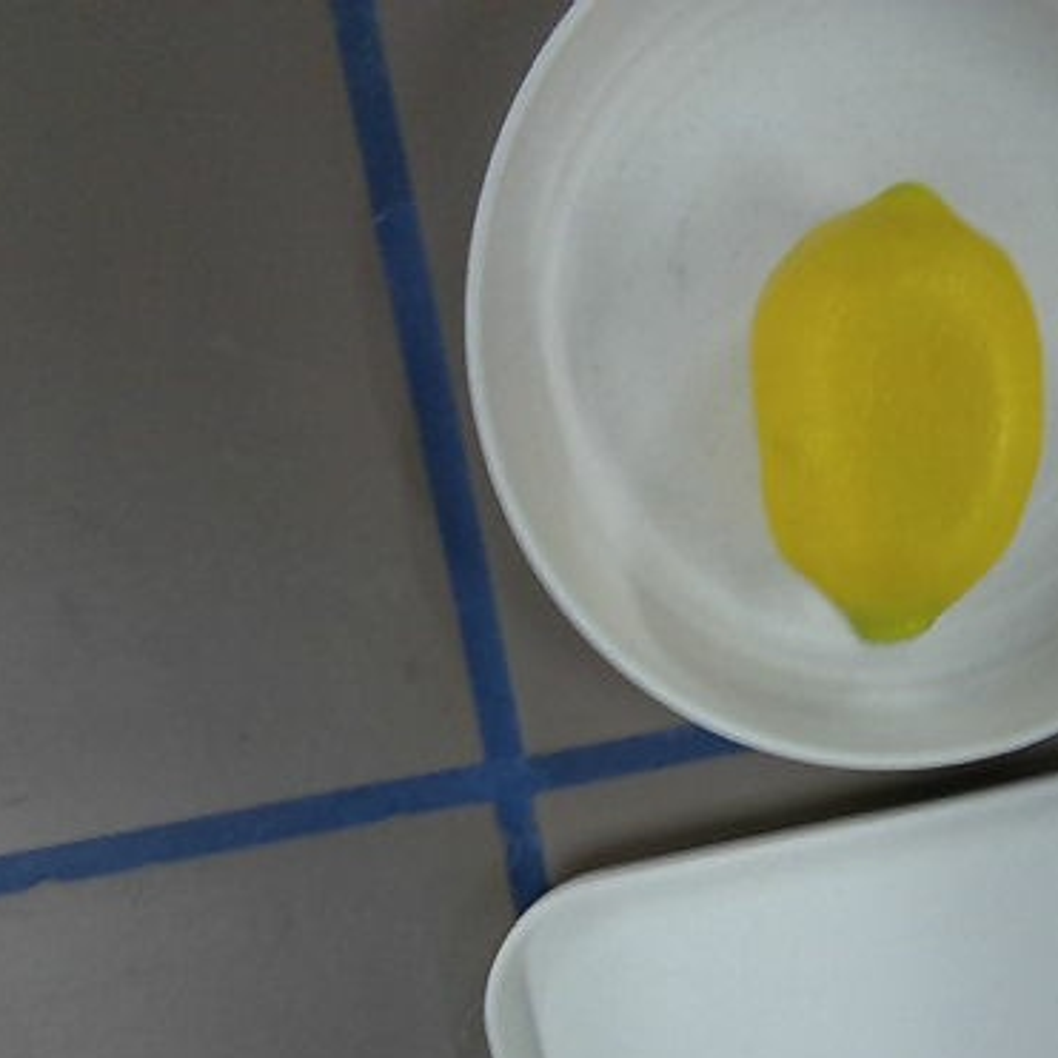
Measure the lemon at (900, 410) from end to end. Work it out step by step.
Real size ~ 8.9 cm
Edge pixels: (880, 194), (922, 631)
Size in the image = sqrt((922 - 880)**2 + (631 - 194)**2) = 439 px
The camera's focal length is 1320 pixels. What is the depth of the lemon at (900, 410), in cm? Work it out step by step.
Distance = focal length * real size / size in the image = 1320 * 8.9 / 439 = 26.8 cm
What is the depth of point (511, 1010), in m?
0.339
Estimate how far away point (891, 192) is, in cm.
28.5
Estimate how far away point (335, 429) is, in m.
0.308
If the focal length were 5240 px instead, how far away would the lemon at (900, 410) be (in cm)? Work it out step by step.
Distance = focal length * real size / size in the image = 5240 * 8.9 / 439 = 106.2 cm
